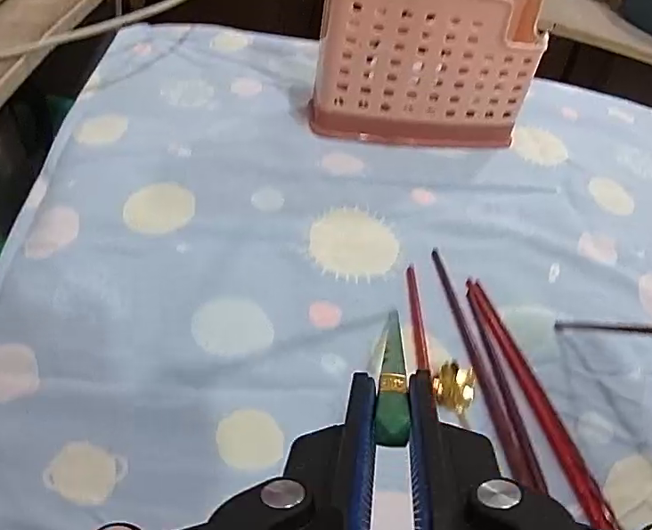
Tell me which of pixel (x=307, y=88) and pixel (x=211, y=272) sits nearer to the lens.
Pixel (x=211, y=272)
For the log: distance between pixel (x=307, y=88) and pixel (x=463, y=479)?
0.47 m
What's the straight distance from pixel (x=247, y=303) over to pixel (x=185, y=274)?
0.05 m
